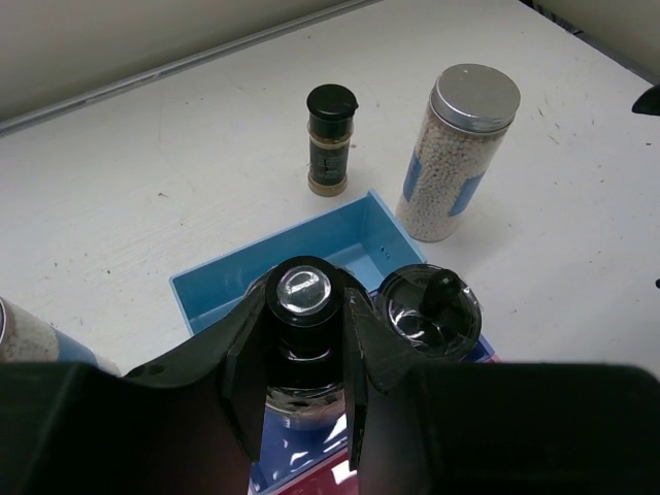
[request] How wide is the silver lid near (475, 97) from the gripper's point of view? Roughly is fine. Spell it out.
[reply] Six centimetres
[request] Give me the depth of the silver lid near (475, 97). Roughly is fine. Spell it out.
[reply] Twenty-seven centimetres
